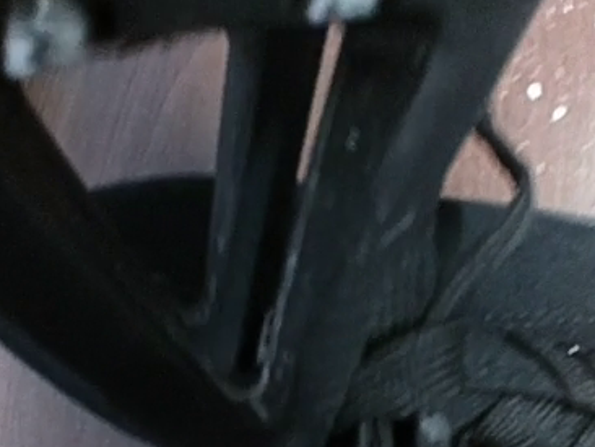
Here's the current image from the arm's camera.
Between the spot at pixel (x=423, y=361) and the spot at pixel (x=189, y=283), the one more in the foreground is the spot at pixel (x=423, y=361).
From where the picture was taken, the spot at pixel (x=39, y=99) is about 20 cm away.
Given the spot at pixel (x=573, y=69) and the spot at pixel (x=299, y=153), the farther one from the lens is the spot at pixel (x=573, y=69).
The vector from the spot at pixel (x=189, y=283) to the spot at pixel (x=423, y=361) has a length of 5 cm.
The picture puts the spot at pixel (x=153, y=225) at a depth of 11 cm.
